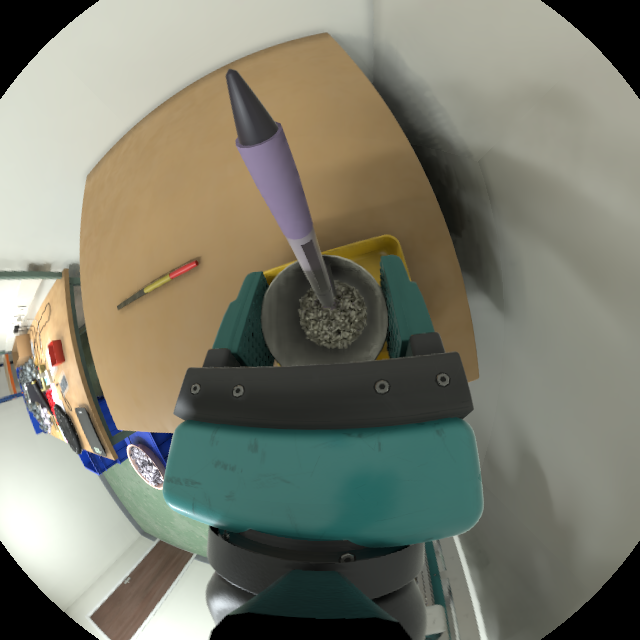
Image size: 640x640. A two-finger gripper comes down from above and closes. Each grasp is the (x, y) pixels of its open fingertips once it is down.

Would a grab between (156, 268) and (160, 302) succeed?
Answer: Yes

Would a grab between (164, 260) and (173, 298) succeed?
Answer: Yes

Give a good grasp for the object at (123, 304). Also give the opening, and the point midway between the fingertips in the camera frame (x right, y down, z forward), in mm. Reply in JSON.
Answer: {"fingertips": [[149, 278], [153, 299]], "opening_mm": 30, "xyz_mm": [-229, -42, 259]}

